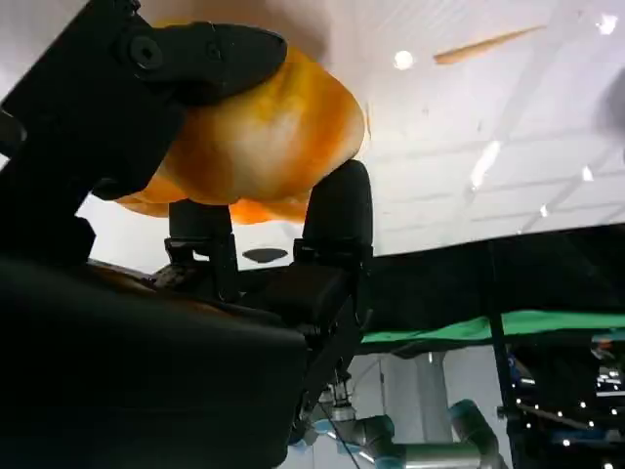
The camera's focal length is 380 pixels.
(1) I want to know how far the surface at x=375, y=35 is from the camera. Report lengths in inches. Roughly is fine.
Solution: Maybe 6 inches.
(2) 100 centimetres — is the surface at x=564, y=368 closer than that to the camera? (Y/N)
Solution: N
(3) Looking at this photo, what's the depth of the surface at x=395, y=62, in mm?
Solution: It's roughly 167 millimetres from the lens.
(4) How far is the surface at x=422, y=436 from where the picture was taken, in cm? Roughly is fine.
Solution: Estimated at 155 centimetres.
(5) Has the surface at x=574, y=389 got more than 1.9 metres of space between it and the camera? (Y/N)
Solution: Y
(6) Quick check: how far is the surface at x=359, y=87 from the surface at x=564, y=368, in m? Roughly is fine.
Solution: They're about 3.39 metres apart.
